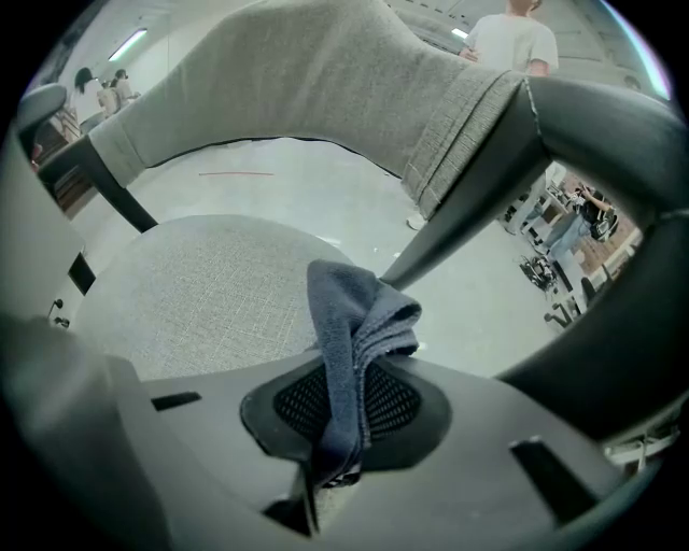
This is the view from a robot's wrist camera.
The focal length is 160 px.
Question: What is the true 3D distance from the spot at (276, 150) to the spot at (392, 141)? (in meters)
Answer: 2.389 metres

Question: Depth-wise, which is further back, the spot at (392, 141) or the spot at (409, 230)?
Answer: the spot at (409, 230)

Question: I need to know: is the spot at (433, 345) over 1.3 metres from the camera?
Answer: no

Question: Need depth of the spot at (276, 150) from the camera. (in meters)
Answer: 1.723 metres

